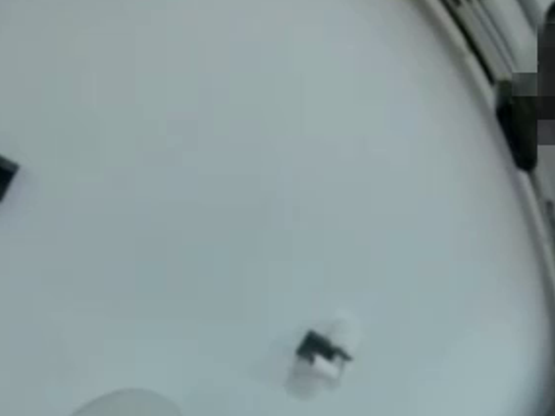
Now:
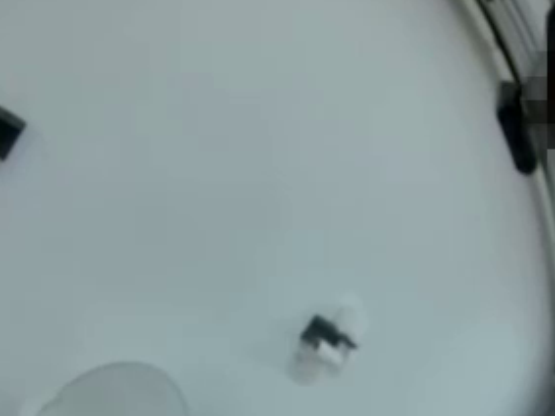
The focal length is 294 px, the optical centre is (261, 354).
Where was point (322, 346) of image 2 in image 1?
[317, 360]
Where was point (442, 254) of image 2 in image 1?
[431, 261]
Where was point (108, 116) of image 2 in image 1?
[98, 154]
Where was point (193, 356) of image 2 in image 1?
[192, 378]
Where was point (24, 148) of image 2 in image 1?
[19, 187]
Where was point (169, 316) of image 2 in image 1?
[167, 342]
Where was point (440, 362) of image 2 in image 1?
[438, 366]
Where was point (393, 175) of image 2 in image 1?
[376, 189]
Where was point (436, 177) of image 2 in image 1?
[419, 187]
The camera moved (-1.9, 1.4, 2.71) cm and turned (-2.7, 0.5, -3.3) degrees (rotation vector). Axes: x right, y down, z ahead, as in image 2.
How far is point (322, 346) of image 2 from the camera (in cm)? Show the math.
In image 1: (317, 360)
Lens distortion: small
With the camera's turn undone = (317, 360) rotated by (2.7, -0.5, 3.3) degrees = (314, 349)
Parallax in x = 314 - 322 = -8 px, too small to triangulate
Estimated depth ≈ 91.9 cm
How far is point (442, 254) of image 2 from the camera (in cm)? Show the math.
In image 1: (431, 261)
Lens distortion: too large to triangulate
Estimated depth ≈ 109.3 cm
